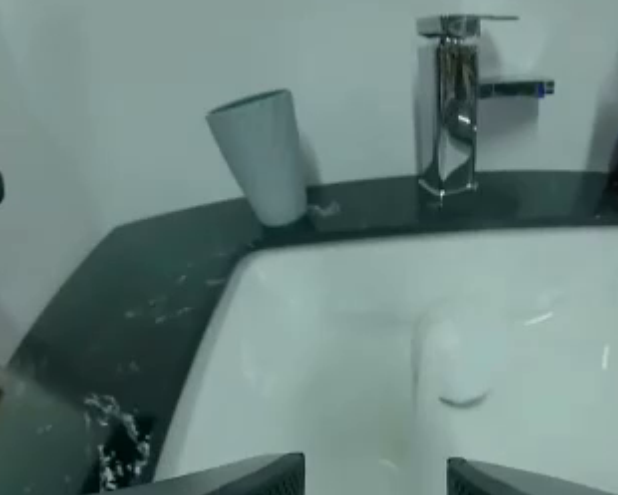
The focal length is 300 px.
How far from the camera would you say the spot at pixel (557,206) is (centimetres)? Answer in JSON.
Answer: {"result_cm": 29.4}
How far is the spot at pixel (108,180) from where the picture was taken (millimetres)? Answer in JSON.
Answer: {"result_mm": 473}
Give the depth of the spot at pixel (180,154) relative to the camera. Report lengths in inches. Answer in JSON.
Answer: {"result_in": 17.7}
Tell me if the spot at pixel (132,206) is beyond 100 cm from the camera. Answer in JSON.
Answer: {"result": false}
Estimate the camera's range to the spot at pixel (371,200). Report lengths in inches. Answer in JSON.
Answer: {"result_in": 15.1}
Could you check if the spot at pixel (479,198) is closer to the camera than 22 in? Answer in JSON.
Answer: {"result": true}
